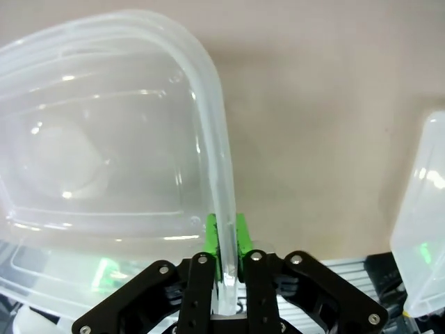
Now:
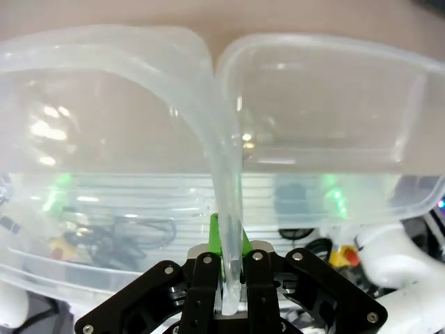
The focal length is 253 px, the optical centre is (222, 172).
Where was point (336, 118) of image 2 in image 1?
out of view
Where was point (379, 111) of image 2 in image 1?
out of view
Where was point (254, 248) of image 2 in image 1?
on the gripper
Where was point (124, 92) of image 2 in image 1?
[288, 160]
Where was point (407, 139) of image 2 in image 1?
out of view
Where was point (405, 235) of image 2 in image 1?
out of view
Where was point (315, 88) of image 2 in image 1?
out of view
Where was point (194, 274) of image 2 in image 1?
on the gripper
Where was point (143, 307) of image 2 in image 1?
on the gripper
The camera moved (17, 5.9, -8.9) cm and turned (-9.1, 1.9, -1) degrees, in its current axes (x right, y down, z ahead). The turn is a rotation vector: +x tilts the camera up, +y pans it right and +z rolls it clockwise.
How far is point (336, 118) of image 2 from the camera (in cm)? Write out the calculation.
Same point in image 1: out of view, so can't triangulate
Estimated depth ≈ 30.6 cm
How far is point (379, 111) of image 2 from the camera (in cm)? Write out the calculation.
Same point in image 1: out of view, so can't triangulate
Estimated depth ≈ 29.6 cm
